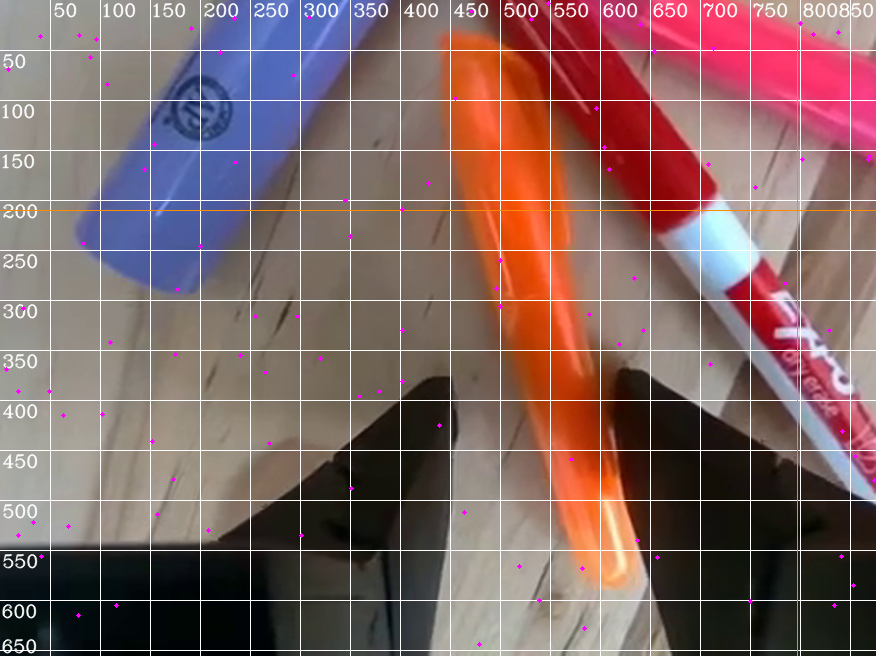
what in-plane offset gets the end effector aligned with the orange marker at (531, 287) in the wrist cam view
0.1 inches to the left / 0.9 inches up
